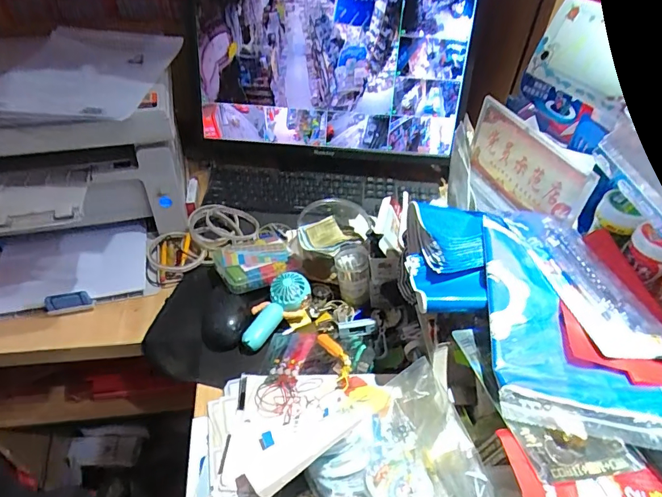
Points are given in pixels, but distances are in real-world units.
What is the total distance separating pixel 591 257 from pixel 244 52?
60.8 centimetres

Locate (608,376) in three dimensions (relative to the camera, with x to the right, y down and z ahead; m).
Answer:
(0.234, 0.108, 0.379)

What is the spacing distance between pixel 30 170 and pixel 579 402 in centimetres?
70.6

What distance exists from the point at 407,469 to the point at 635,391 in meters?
0.199

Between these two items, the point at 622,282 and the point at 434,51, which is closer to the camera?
the point at 622,282

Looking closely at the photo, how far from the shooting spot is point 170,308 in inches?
25.59

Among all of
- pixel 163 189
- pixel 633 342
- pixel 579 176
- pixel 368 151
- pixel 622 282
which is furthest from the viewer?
pixel 368 151

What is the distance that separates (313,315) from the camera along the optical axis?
2.108 feet

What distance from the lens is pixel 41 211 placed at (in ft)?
1.871

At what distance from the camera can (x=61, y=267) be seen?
679 mm

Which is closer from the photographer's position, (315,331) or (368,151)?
(315,331)

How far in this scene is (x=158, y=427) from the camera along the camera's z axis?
3.444 ft

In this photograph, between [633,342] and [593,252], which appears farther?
[593,252]

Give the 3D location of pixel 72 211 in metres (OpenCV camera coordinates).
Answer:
(-0.330, -0.047, 0.575)

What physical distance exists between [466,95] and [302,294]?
46.1 centimetres

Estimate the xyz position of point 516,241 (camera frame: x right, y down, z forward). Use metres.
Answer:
(0.205, -0.007, 0.495)

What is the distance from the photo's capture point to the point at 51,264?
2.252 feet

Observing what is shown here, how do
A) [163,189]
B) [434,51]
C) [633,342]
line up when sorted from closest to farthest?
[633,342]
[163,189]
[434,51]

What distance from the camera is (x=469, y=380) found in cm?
43.9

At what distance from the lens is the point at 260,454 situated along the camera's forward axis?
445mm

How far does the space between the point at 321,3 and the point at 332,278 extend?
1.439 feet

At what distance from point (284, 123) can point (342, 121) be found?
106 mm

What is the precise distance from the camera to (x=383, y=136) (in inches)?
32.52
